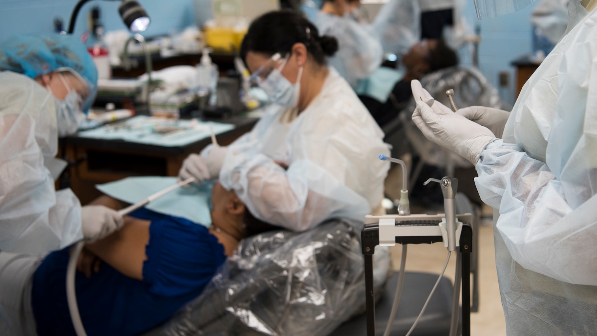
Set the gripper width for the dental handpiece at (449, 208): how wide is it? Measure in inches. 0.8
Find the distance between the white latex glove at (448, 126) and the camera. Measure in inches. 48.3
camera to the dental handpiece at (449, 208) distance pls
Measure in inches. 45.7
